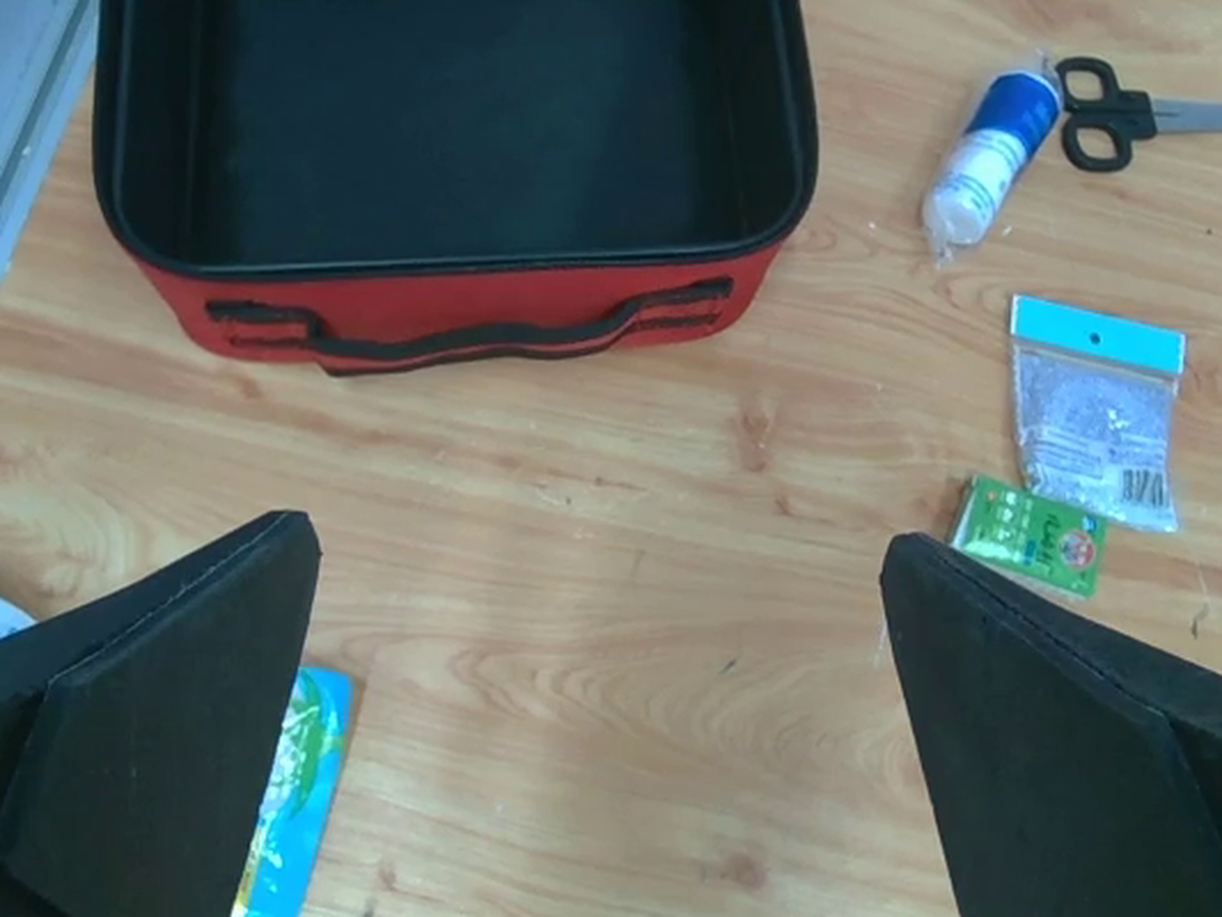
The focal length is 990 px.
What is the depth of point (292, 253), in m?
0.418
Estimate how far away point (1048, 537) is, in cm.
39.5
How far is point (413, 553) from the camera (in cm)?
39.2
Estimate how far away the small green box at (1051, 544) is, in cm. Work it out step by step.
Real size ≈ 5.9 cm
Endpoints: (961, 511), (1101, 562)
Size in pixels = sqrt((1101 - 961)^2 + (562 - 511)^2) = 149 px
Distance from the camera = focal length * real size / size in pixels = 990 * 5.9 / 149 = 39.2 cm
